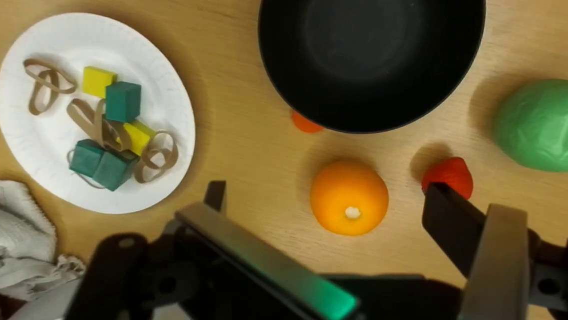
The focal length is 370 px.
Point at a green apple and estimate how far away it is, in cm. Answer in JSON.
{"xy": [538, 125], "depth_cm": 30.1}
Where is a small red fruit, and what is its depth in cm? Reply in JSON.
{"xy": [453, 172], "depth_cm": 35.4}
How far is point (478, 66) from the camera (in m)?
0.347
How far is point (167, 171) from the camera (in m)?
0.434
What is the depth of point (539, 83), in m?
0.319
